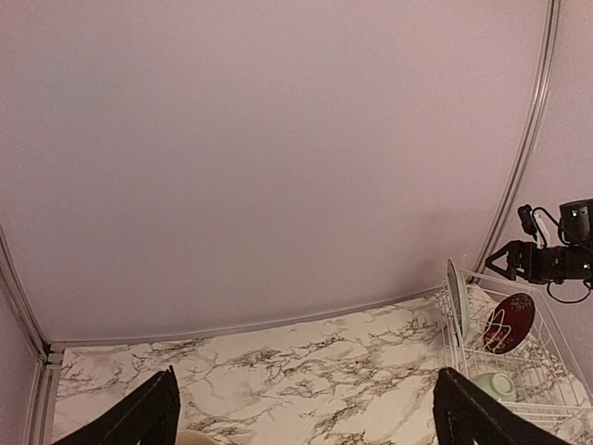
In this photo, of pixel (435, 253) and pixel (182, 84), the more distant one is pixel (435, 253).
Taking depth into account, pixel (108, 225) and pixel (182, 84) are 9.7 inches apart.
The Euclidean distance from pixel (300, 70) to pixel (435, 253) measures 22.5 inches.
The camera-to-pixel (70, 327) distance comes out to 19.0 inches.
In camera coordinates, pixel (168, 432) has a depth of 3.2 inches.
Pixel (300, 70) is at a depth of 17.3 inches.
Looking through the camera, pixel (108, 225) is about 17.2 inches away.
